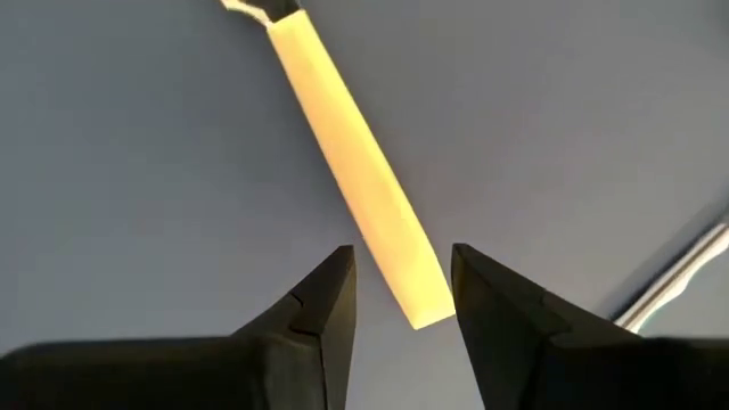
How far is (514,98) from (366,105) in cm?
4.9

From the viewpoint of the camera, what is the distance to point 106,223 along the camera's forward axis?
11.2 cm

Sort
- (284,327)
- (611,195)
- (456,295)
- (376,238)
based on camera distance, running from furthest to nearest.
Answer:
(611,195), (376,238), (456,295), (284,327)

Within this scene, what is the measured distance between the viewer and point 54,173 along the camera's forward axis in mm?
102

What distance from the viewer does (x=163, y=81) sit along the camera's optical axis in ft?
0.316

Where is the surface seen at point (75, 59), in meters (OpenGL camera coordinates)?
(-0.071, 0.036, -0.090)

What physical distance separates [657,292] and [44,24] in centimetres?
26.3

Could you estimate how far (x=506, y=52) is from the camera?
0.112 meters

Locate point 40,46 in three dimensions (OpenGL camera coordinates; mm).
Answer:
(-77, 38, -87)

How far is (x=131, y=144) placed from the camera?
0.102 m

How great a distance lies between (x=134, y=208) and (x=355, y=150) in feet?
0.227

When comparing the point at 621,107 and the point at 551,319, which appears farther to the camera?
the point at 621,107

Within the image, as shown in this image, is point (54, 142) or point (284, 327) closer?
point (284, 327)

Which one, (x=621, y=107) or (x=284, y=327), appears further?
(x=621, y=107)

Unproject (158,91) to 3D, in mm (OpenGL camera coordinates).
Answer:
(-54, 30, -97)

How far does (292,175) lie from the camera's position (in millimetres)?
117

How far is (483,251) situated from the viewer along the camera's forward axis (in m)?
0.150

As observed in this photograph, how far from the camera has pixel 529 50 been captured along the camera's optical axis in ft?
0.370

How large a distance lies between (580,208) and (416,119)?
0.084 m

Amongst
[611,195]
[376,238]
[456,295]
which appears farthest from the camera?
[611,195]

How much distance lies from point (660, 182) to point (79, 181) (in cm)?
20.9

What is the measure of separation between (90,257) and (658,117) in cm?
20.2

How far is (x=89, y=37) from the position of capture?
0.088 m
